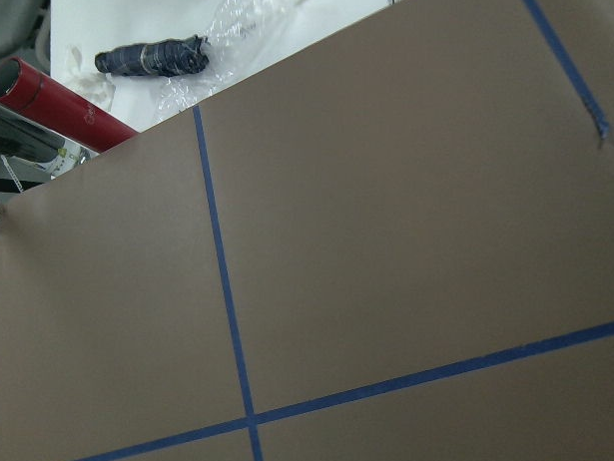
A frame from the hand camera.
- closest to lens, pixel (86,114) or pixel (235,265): Pixel (235,265).
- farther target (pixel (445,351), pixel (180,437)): Pixel (180,437).
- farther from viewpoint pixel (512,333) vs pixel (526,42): Pixel (526,42).
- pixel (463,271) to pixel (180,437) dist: 34 centimetres.
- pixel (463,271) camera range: 42 centimetres.
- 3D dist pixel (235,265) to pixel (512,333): 29 centimetres.
